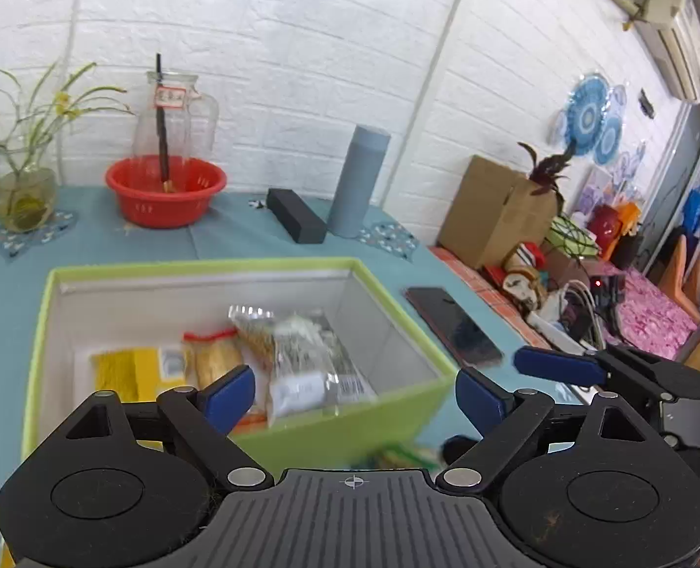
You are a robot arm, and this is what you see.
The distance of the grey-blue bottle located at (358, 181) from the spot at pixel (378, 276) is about 0.16 m.
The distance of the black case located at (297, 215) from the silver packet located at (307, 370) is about 0.34 m.
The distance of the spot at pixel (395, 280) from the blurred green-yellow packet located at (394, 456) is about 0.32 m.
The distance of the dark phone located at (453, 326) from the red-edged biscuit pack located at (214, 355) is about 0.31 m.
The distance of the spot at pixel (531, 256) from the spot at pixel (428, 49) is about 0.56 m.
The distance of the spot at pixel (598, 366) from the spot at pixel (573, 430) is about 0.12 m.
